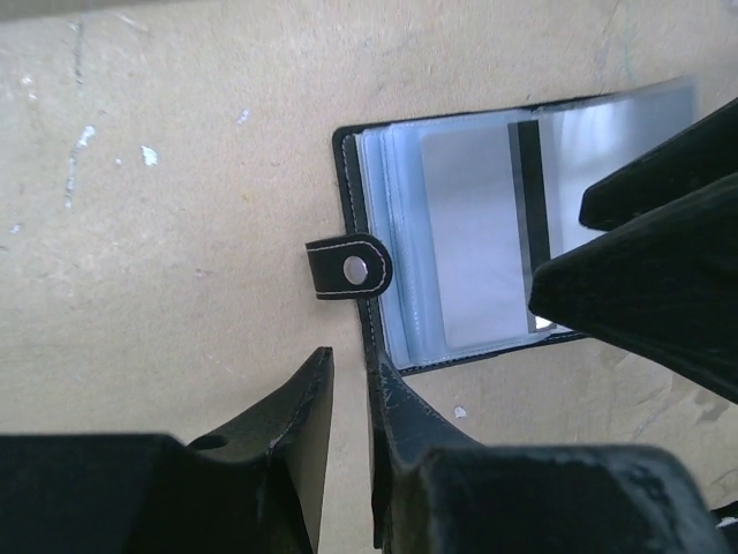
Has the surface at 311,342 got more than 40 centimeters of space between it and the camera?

Nope

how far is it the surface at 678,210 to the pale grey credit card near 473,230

Straight line: 9.9 centimeters.

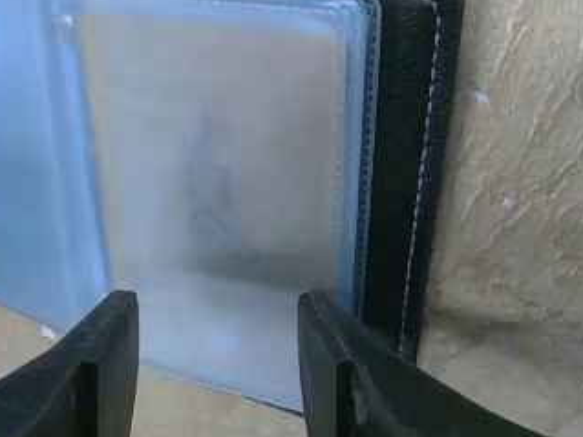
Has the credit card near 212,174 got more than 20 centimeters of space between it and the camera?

Nope

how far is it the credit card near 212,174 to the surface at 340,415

Straight line: 6.5 centimeters.

